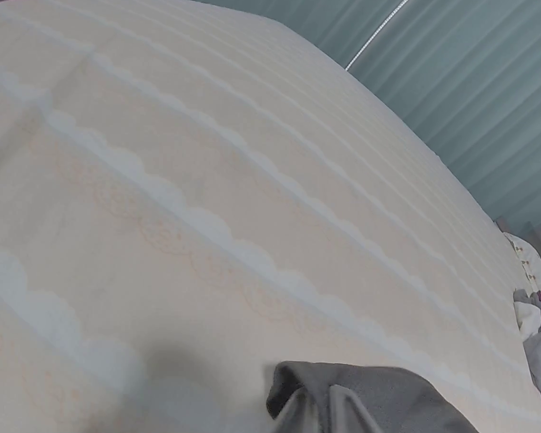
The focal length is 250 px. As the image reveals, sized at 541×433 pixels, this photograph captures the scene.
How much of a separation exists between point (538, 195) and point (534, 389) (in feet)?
5.054

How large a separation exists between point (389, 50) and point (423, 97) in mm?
293

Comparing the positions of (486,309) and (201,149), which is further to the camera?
(486,309)

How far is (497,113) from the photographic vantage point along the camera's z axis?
3.055 feet

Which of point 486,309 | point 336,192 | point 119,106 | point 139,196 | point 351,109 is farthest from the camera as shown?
point 351,109

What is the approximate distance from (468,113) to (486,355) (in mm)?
1343

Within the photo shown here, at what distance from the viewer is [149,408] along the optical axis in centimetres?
6.8

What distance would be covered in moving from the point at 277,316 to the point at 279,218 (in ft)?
0.214

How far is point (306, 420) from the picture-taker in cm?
5.9

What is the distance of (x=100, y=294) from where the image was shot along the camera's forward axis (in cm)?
8.7

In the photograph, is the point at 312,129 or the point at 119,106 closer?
the point at 119,106

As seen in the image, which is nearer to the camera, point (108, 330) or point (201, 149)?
point (108, 330)

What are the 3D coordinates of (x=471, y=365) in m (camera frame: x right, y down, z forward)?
(0.187, 0.138, 0.156)

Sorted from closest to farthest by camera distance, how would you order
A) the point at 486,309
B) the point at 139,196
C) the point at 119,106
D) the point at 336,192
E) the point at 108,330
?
the point at 108,330
the point at 139,196
the point at 119,106
the point at 336,192
the point at 486,309

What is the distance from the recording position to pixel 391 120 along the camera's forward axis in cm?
70.9

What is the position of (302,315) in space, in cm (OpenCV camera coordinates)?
(1.5, 5.1, 12.0)

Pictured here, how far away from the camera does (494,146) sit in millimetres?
1017

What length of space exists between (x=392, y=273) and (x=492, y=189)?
157.1cm

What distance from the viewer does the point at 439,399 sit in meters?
0.106

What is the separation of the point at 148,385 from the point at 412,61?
145.9 cm

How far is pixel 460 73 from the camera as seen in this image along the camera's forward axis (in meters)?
0.939

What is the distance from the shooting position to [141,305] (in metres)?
0.091

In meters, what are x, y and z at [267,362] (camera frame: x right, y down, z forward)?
(-0.003, 0.062, 0.096)
